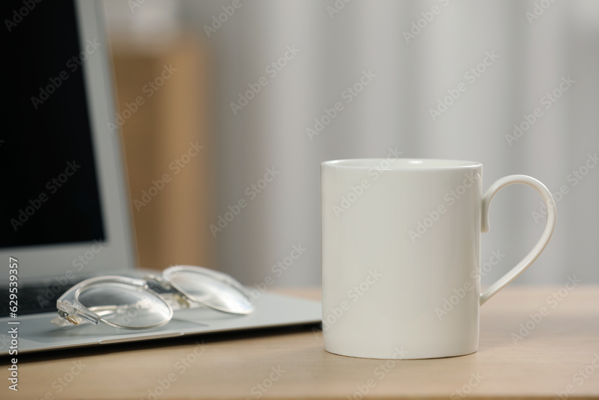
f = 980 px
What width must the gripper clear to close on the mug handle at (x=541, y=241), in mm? 37 millimetres
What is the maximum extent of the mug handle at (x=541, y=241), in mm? 69 millimetres
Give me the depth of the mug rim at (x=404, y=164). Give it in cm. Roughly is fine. 55 centimetres
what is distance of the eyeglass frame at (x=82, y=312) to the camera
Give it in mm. 503 millimetres
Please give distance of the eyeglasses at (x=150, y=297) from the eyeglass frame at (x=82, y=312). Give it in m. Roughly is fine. 0.04 metres
